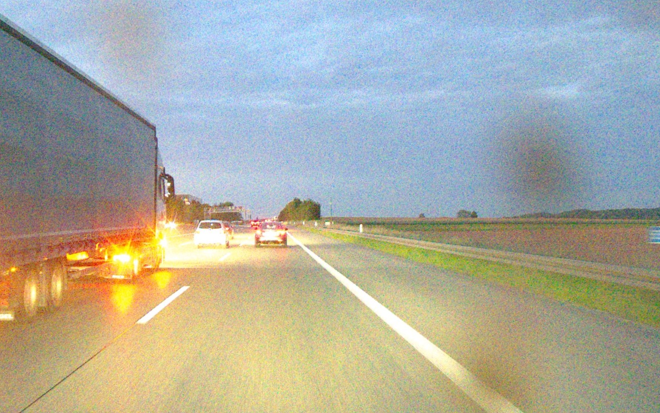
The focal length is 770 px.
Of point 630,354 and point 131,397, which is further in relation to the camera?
point 630,354

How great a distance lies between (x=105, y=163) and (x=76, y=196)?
2.23 m

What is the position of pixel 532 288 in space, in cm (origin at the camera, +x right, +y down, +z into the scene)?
(455, 176, 1744)

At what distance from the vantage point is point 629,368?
8.29 m

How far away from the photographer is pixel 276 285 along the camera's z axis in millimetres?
18294

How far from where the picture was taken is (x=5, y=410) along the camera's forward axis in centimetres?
596

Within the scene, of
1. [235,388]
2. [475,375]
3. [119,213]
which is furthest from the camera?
[119,213]

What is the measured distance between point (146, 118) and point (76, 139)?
6.67 meters

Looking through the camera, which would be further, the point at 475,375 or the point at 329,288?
the point at 329,288

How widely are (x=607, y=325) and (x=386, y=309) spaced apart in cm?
363

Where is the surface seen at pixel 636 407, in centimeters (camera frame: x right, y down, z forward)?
(254, 159, 650)

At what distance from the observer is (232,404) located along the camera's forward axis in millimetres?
6337

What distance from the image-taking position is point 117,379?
723 centimetres

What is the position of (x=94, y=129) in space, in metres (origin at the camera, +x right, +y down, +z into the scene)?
(-4.47, -1.39, 14.34)

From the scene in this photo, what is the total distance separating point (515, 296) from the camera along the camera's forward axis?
52.4ft

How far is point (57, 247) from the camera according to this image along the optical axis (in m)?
12.1

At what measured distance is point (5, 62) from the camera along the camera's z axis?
9640 millimetres

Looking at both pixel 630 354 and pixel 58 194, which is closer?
pixel 630 354

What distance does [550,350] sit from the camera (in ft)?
30.4

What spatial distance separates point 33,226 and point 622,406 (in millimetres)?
8092

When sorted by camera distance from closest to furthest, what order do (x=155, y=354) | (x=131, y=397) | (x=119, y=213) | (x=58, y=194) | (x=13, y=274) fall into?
(x=131, y=397) → (x=155, y=354) → (x=13, y=274) → (x=58, y=194) → (x=119, y=213)

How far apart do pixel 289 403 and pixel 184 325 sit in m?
4.90

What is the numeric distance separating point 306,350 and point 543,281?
9748 mm
